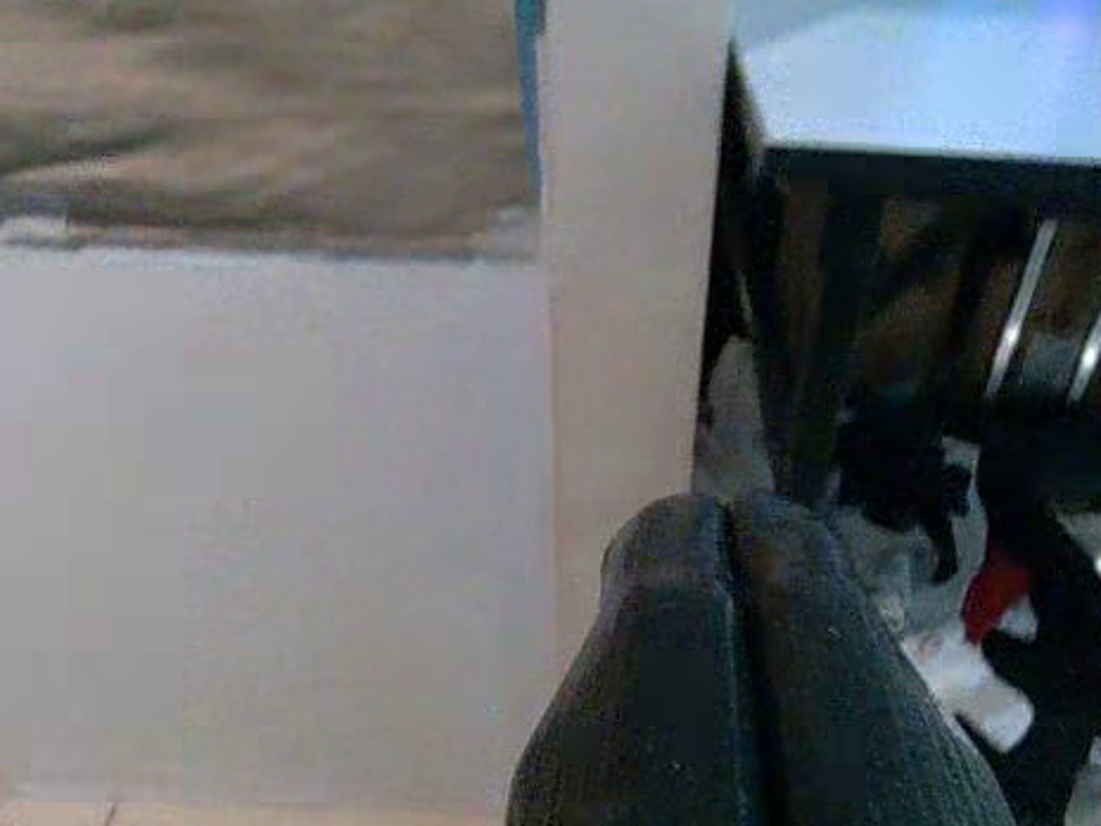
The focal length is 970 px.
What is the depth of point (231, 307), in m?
0.583
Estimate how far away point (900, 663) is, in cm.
7.2
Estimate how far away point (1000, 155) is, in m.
0.417
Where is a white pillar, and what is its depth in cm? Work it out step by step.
Position in the image: (639, 198)
Opposite edges: (548, 264), (707, 266)
Span in the image = sqrt((707 - 548)^2 + (266 - 264)^2) = 159 px
Actual span ≈ 9.1 cm
Depth = focal length * actual span / span in the image = 970 * 9.1 / 159 = 55.5 cm
